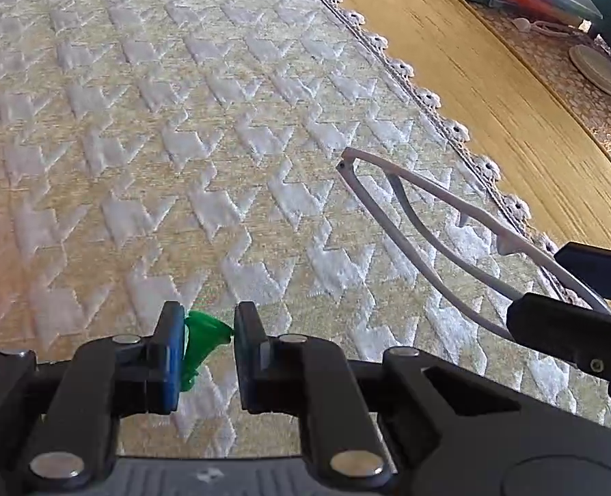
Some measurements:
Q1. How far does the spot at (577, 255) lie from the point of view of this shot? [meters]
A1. 0.180m

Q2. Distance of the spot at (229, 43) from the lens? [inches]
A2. 13.2in

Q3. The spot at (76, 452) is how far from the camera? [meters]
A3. 0.061m

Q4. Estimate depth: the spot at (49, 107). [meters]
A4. 0.259m

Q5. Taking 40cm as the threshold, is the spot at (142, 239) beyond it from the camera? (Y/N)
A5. N

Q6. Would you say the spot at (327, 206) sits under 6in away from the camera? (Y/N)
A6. N

